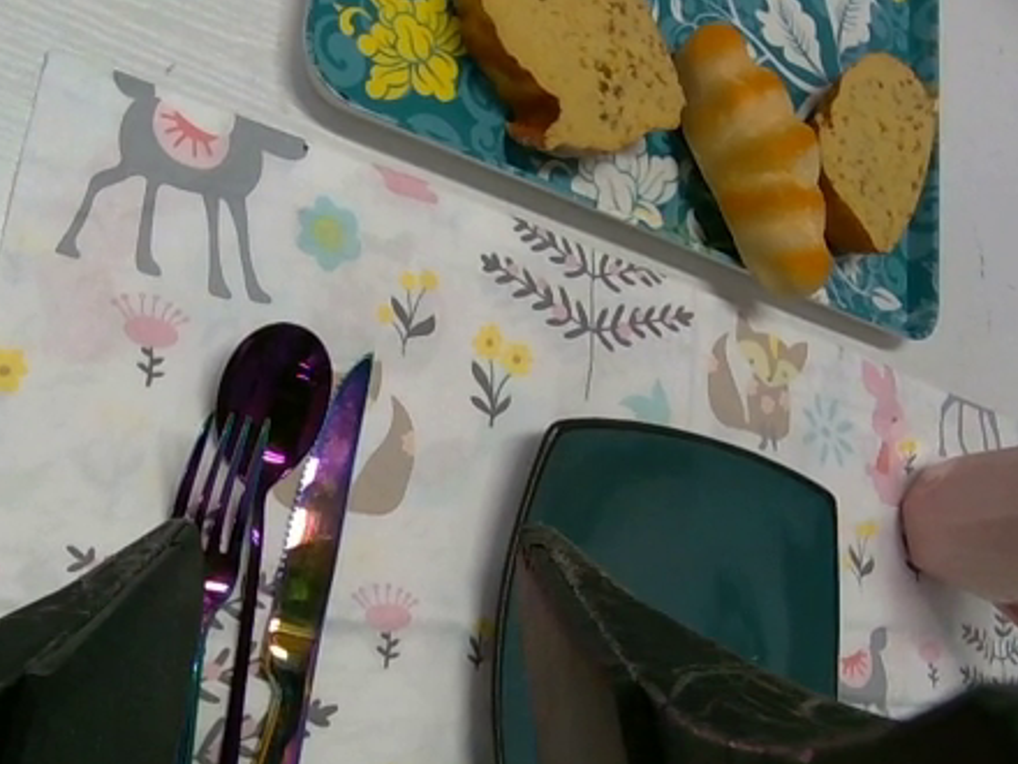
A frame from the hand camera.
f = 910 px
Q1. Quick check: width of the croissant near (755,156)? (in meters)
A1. 0.052 meters

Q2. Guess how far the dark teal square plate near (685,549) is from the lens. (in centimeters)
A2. 37.2 centimeters

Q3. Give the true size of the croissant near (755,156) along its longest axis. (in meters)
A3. 0.129 meters

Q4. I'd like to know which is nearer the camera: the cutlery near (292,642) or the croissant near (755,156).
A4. The cutlery

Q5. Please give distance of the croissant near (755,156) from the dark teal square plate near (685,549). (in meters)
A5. 0.177 meters

